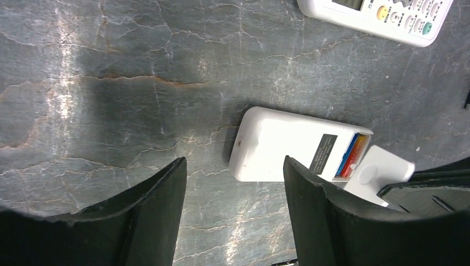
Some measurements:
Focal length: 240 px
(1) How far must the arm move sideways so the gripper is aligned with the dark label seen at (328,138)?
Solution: right 0.073m
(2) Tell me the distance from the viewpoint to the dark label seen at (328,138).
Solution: approximately 0.187m
